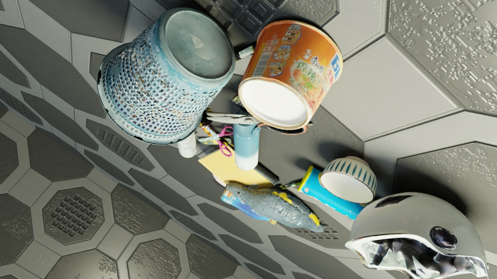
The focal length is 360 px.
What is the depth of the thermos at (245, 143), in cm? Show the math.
Edge pixels: (246, 124), (246, 170)
Real size across the view: about 11.4 cm
Size in the image = 170 - 124 = 46 px
Depth = focal length * real size / size in the image = 360 * 11.4 / 46 = 89.2 cm
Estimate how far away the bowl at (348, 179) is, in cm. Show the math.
Edge pixels: (320, 179), (376, 179)
Real size across the view: about 12.1 cm
Size in the image = 376 - 320 = 56 px
Depth = focal length * real size / size in the image = 360 * 12.1 / 56 = 77.8 cm
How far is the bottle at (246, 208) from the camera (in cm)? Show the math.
Edge pixels: (223, 191), (274, 224)
Real size across the view: about 21.9 cm
Size in the image = sqrt((274 - 223)^2 + (224 - 191)^2) = 61 px
Depth = focal length * real size / size in the image = 360 * 21.9 / 61 = 129.2 cm
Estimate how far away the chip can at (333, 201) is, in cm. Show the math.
Edge pixels: (303, 177), (358, 213)
Real size across the view: about 16.0 cm
Size in the image = sqrt((358 - 303)^2 + (213 - 177)^2) = 66 px
Depth = focal length * real size / size in the image = 360 * 16.0 / 66 = 87.3 cm
